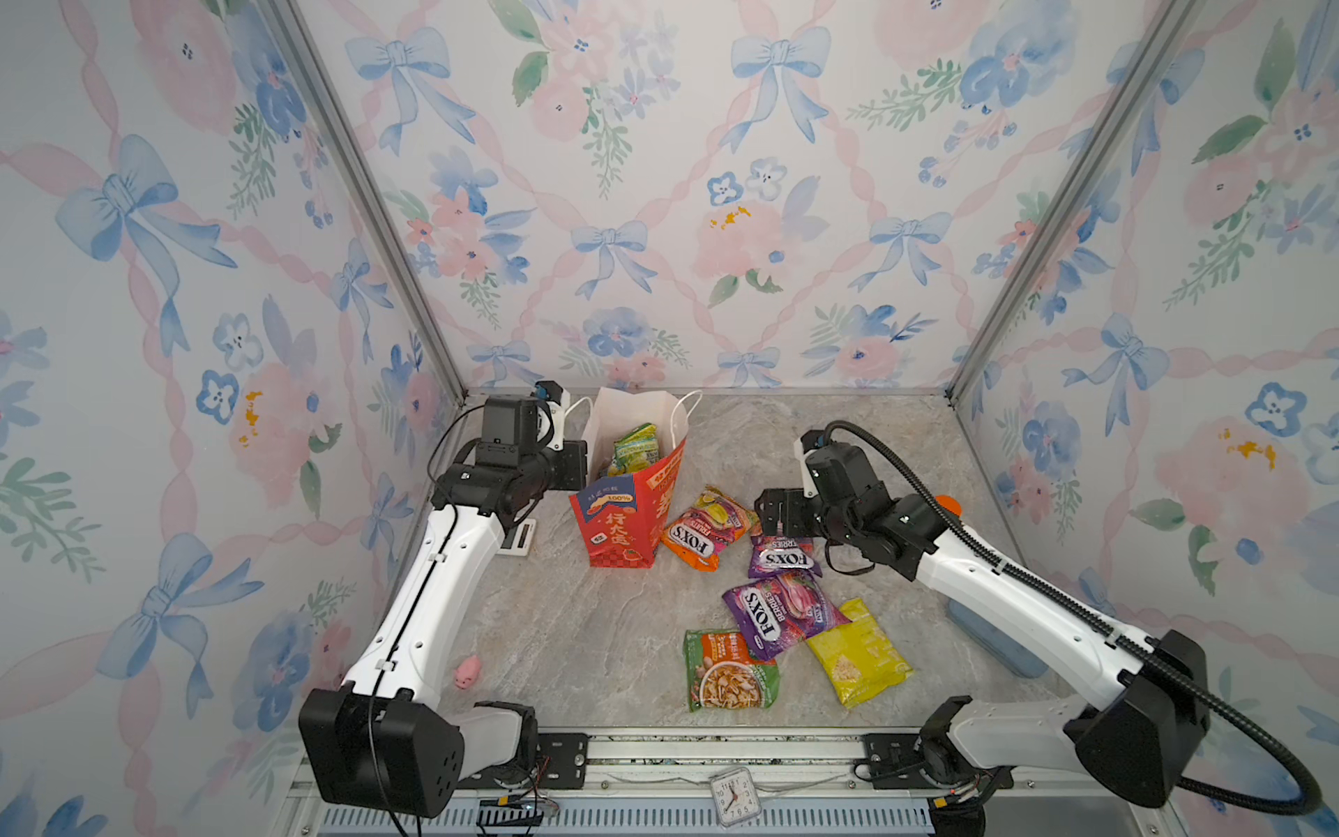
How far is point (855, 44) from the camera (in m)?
0.760
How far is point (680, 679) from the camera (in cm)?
83.1
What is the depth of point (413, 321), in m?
1.066
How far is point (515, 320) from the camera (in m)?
1.115
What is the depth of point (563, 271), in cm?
103.1
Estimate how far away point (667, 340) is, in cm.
116.3
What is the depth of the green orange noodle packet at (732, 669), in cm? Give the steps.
Endpoints: (685, 669), (780, 669)
Real size ~ 15.2 cm
Size in pixels = 780 - 685 = 95 px
Focal length ~ 520 px
Distance from the camera = focal length * real size / size in pixels = 520 * 15.2 / 95 = 83.2 cm
